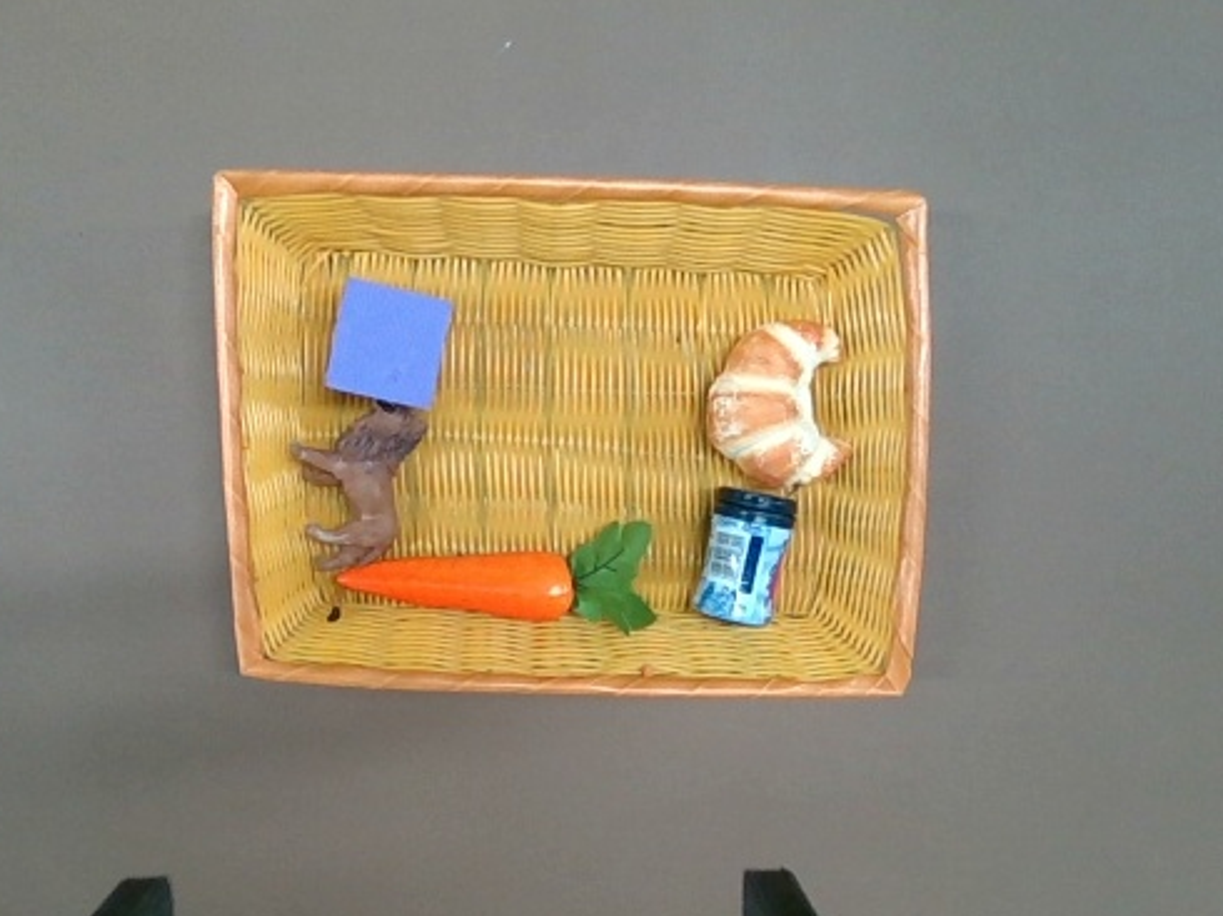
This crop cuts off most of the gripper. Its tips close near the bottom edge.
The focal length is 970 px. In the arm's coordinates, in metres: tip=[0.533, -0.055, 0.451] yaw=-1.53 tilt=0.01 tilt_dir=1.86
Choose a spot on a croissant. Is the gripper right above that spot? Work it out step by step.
Croissant: at (762, 418)
Where the gripper would land: (510, 546)
Offset right in the image ≈ 0.147 m
Offset up in the image ≈ 0.078 m
Image right, in the arm's axes = (cos(yaw), sin(yaw)) = (cos(-1.53), sin(-1.53)) = (0.041, -0.999)
Image up, in the arm's axes = (-sin(yaw), cos(yaw)) = (0.999, 0.041)
Move = offset right × image right + offset up × image up = 0.147 × (0.041, -0.999) + 0.078 × (0.999, 0.041) = (0.084, -0.144) m
Goal = tip + move = (0.533, -0.055) + (0.084, -0.144) = (0.617, -0.199) m
Distance to move = √(0.084² + (-0.144)²) = 0.167 m
Lined up (within 0.02 m)? 0.167 ≥ 0.02, so no
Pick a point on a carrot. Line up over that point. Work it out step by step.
Carrot: at (540, 587)
Where the gripper would land: (510, 546)
Offset right in the image ≈ 0.018 m
Offset up in the image ≈ -0.022 m
Image right, in the arm's axes = (cos(yaw), sin(yaw)) = (cos(-1.53), sin(-1.53)) = (0.041, -0.999)
Image up, in the arm's axes = (-sin(yaw), cos(yaw)) = (0.999, 0.041)
Move = offset right × image right + offset up × image up = 0.018 × (0.041, -0.999) + (-0.022) × (0.999, 0.041) = (-0.021, -0.019) m
Goal = tip + move = (0.533, -0.055) + (-0.021, -0.019) = (0.512, -0.074) m
Distance to move = √((-0.021)² + (-0.019)²) = 0.028 m
Lined up to begin with (within 0.02 m)? 0.028 ≥ 0.02, so no
